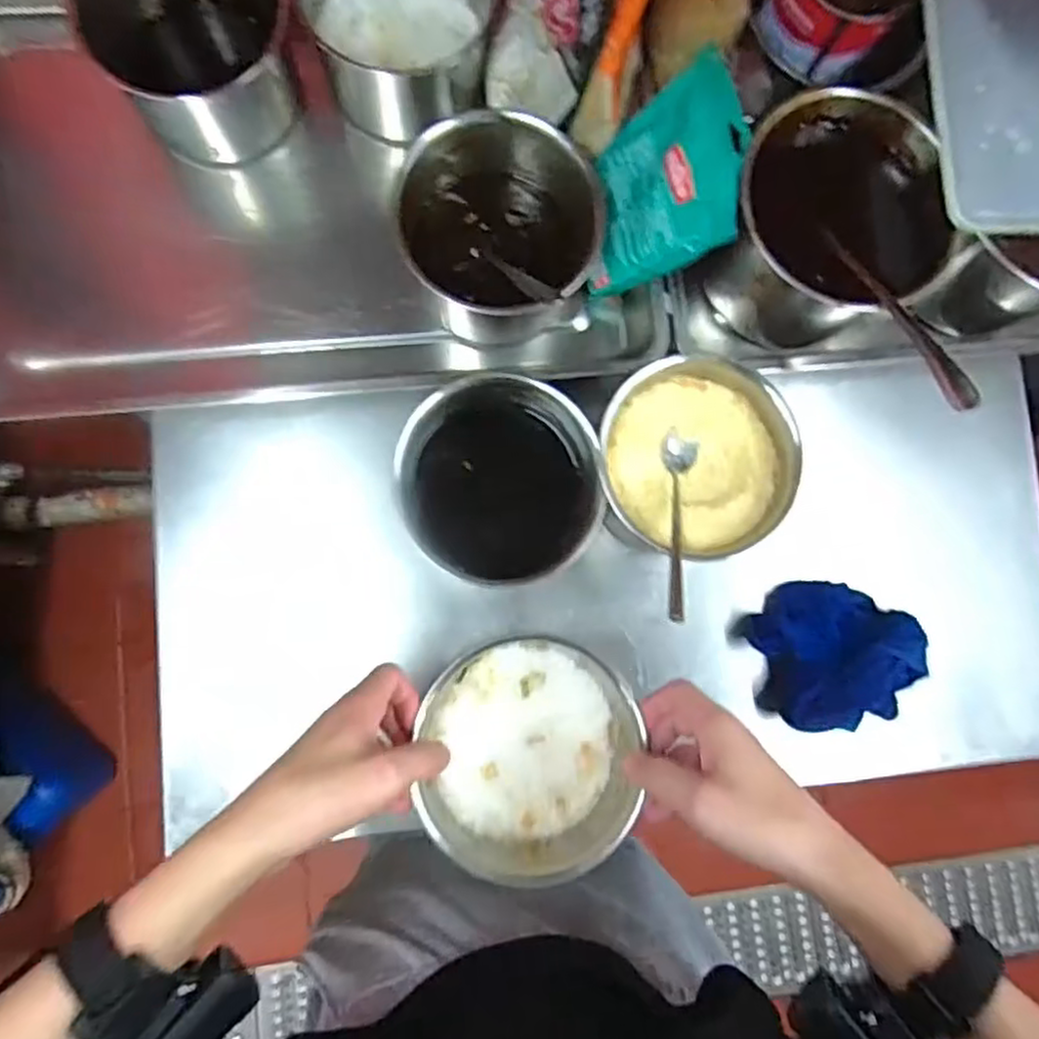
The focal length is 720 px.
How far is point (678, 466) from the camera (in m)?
0.535
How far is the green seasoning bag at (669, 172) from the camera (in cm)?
56.0
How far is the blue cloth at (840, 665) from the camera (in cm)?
61.2
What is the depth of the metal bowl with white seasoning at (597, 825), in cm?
49.6
